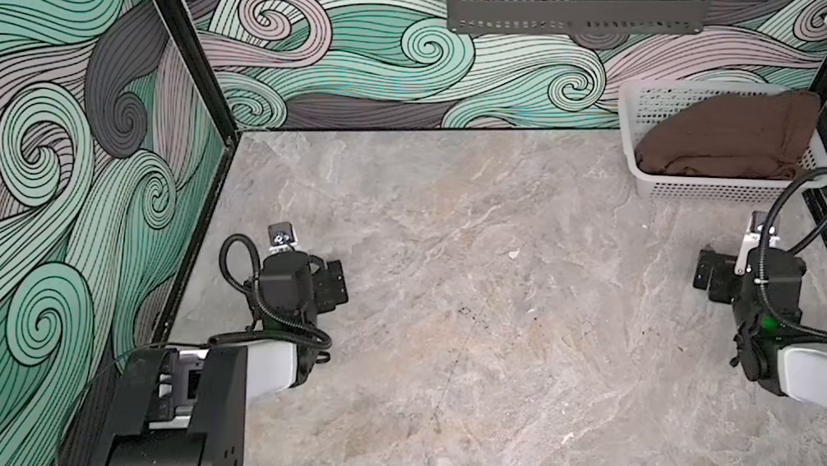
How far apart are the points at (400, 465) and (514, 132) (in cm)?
68.2
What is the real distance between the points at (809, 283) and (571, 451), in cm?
50.6
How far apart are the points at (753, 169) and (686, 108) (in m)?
0.199
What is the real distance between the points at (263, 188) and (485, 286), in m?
0.479
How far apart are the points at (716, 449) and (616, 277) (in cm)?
29.8
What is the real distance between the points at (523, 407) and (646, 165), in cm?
49.6
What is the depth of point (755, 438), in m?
0.850
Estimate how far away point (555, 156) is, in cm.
121.4
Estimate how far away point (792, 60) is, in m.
1.186
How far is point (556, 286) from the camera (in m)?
1.016
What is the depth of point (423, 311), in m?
0.981
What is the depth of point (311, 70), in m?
1.173
